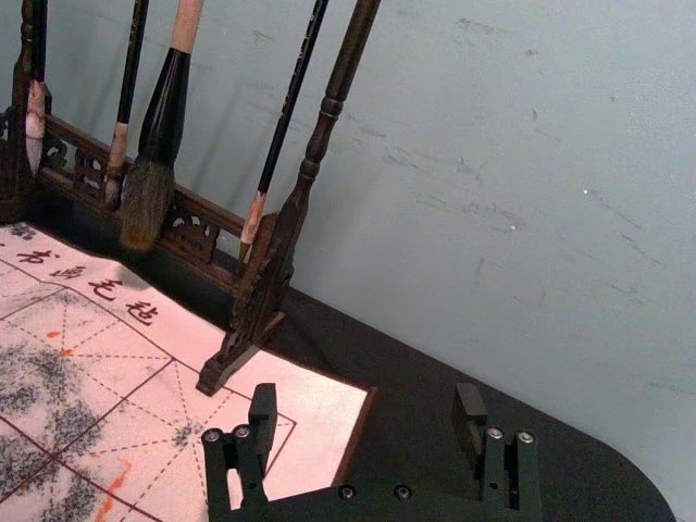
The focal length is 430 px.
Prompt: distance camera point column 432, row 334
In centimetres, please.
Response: Approximately 42.7 cm.

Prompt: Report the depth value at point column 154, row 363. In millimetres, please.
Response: Point column 154, row 363 sits about 300 mm away.

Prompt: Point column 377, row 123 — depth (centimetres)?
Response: About 38.0 cm.

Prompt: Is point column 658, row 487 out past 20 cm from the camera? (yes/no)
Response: yes

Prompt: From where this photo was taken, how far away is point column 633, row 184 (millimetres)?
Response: 342 mm from the camera.

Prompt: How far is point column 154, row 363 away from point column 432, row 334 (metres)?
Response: About 0.255 m.

